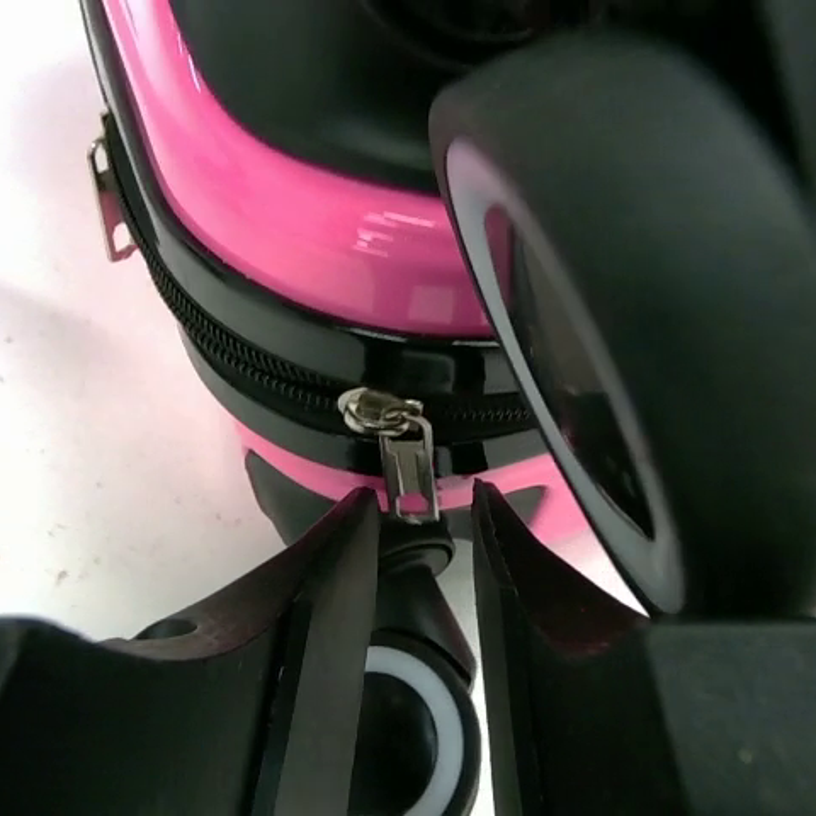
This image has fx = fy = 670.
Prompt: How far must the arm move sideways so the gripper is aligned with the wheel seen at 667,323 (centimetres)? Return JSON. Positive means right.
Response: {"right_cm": 2.4}

